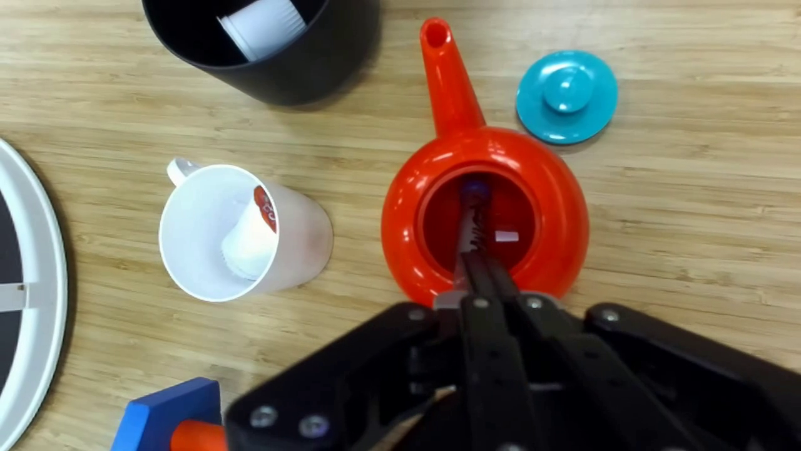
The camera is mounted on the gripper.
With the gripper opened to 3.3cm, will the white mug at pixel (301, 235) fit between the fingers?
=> No.
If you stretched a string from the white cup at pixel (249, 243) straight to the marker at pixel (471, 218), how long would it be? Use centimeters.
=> 13.5cm.
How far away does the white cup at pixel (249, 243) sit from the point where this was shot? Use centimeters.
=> 27.0cm.
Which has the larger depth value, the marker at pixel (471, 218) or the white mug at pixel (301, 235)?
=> The white mug.
